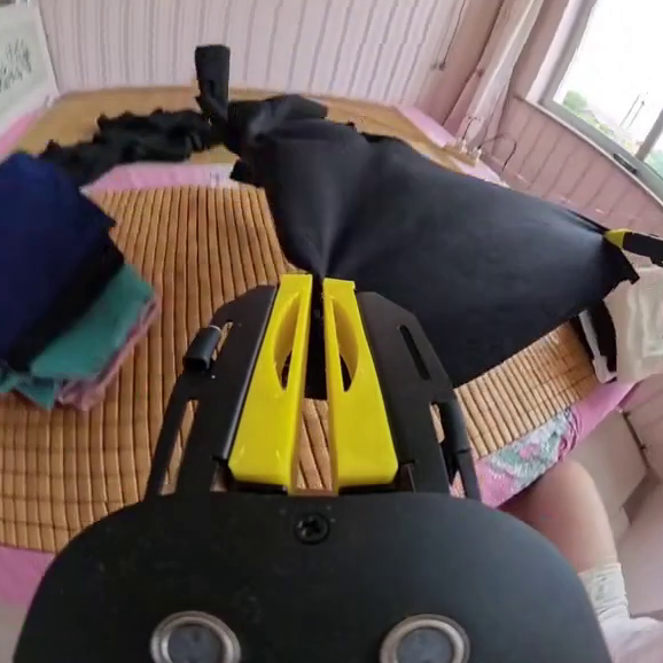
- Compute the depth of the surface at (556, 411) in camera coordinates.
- From where the picture was taken, the surface at (556, 411) is about 0.66 meters away.
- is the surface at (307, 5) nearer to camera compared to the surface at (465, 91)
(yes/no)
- yes
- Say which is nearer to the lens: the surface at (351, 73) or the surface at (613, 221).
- Looking at the surface at (351, 73) and the surface at (613, 221), what sits nearer the lens is the surface at (613, 221).
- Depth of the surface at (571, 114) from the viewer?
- The distance between the lens and the surface at (571, 114) is 1.37 meters.
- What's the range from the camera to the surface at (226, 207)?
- From the viewpoint of this photo, the surface at (226, 207) is 0.77 meters away.
